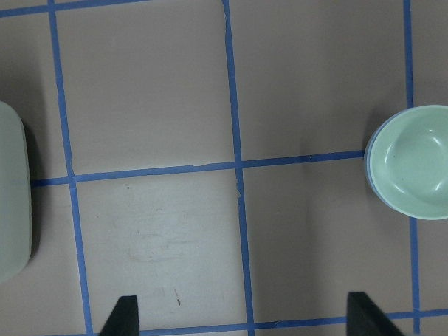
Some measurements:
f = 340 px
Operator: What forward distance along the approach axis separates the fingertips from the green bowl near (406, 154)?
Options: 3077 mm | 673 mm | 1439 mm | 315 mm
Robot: 315 mm
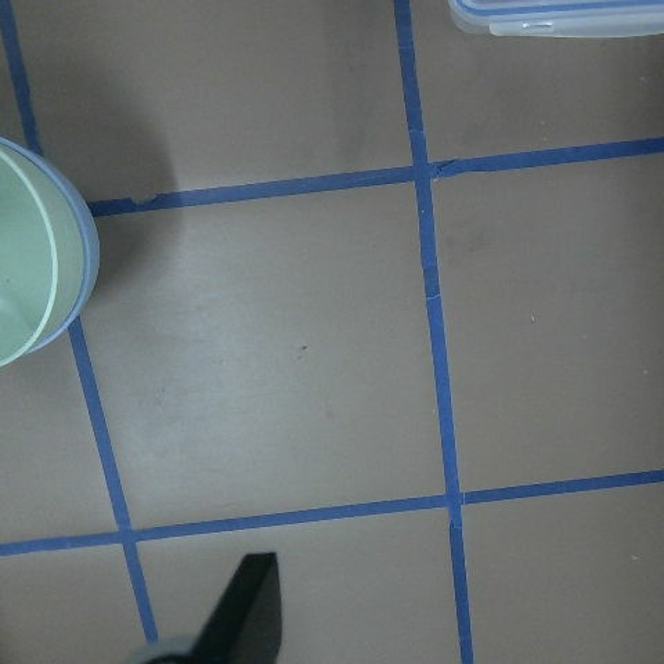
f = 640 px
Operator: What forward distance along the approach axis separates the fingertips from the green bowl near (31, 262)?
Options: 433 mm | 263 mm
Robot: 263 mm
